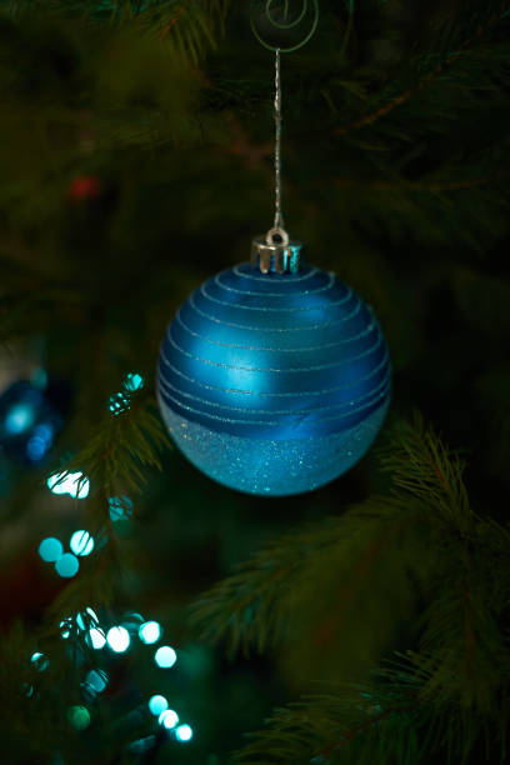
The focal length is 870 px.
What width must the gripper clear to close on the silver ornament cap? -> Roughly 17 millimeters
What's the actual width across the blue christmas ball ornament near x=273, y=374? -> Roughly 78 millimeters
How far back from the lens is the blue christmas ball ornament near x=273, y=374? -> Roughly 284 millimeters
